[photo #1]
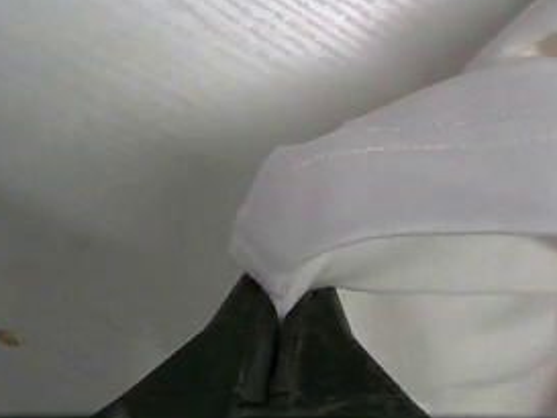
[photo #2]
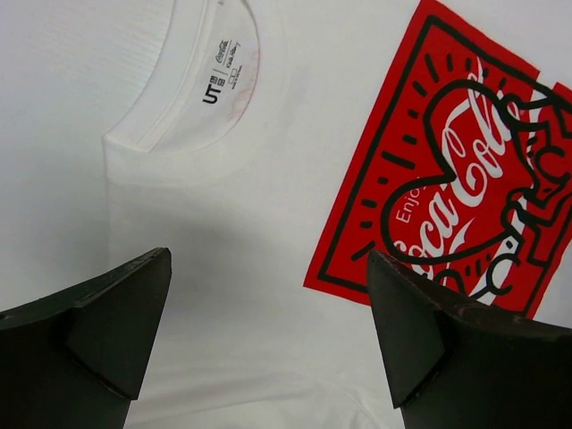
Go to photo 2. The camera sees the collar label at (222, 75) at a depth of 10.1 inches.
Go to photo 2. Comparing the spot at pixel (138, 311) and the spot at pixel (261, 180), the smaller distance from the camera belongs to the spot at pixel (138, 311).
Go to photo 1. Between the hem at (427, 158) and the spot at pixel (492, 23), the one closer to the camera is the hem at (427, 158).
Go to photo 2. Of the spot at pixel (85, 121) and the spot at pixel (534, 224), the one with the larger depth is the spot at pixel (534, 224).
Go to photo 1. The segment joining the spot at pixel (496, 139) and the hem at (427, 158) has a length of 0.7 inches.
